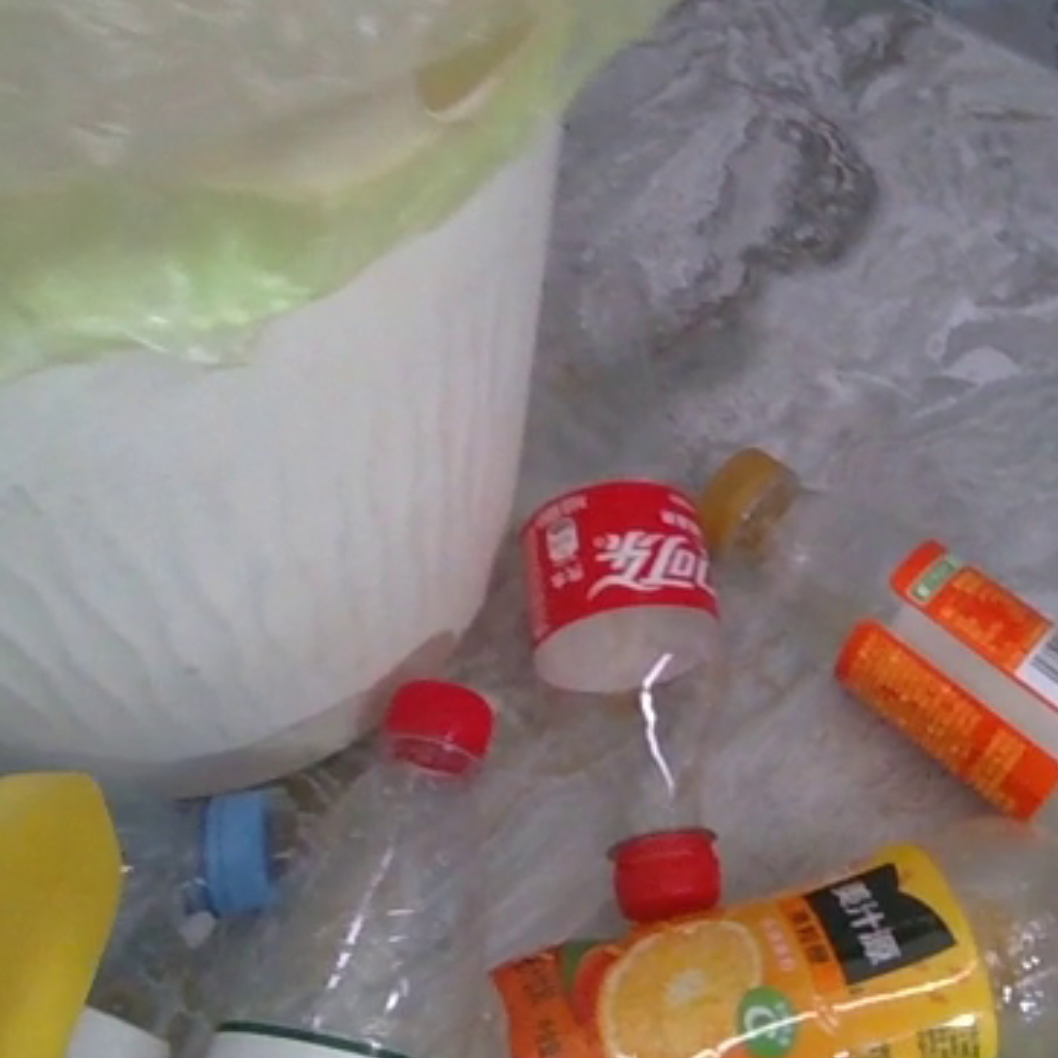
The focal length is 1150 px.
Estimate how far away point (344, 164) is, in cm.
16.6
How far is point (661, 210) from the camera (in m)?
0.540
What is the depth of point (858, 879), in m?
0.312
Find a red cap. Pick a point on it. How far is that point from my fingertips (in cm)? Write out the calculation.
Where the fingertips would meet: at (681, 840), depth ≈ 9.3 cm
Red cap: at (667, 873), depth ≈ 31.5 cm
Forward = object depth − fingertip depth = 31.5 − 9.3 = 22.2 cm
Right of the fingertips ≈ -0.1 cm
Down from the fingertips ≈ 9.3 cm
Total distance = √(forward² + right² + down²) = √(22.2² + (-0.1)² + 9.3²) = 24.1 cm
